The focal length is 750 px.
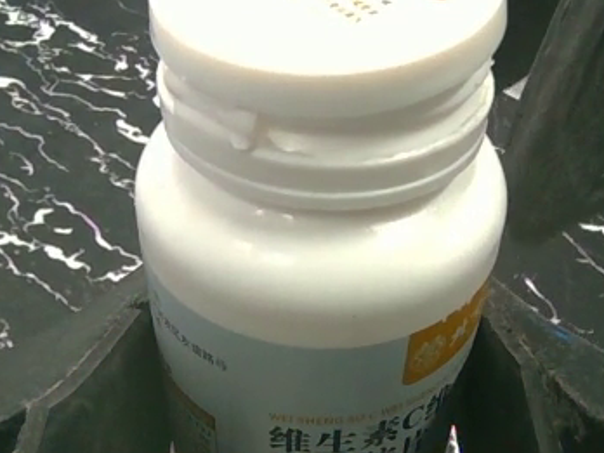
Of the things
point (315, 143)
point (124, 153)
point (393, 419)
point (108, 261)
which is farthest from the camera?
point (124, 153)

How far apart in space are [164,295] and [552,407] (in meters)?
0.05

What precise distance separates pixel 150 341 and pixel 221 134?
0.05 meters

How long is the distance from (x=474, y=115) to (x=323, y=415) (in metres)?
0.04

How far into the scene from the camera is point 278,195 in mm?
78

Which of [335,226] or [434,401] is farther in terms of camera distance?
[434,401]

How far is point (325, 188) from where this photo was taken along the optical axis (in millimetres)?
77

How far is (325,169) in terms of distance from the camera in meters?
0.07

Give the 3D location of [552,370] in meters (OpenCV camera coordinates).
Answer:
(0.030, 0.017, 0.089)

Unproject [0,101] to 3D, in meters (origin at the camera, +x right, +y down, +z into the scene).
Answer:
(-0.235, -0.098, 0.589)

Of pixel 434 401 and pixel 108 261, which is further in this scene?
pixel 108 261

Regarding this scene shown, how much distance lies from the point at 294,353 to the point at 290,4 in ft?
0.13

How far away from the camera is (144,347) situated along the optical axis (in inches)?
4.49

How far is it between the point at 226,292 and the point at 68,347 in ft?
0.09

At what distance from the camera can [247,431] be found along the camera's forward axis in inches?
3.98

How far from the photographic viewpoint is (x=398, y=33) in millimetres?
70

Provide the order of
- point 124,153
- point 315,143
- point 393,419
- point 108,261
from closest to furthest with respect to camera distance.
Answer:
point 315,143
point 393,419
point 108,261
point 124,153

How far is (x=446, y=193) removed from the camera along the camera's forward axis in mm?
84

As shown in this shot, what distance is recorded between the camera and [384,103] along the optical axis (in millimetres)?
70

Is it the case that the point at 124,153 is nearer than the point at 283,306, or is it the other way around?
the point at 283,306

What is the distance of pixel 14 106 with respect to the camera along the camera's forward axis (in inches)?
23.13

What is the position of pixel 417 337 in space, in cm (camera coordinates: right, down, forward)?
(1.4, 1.3, 8.9)
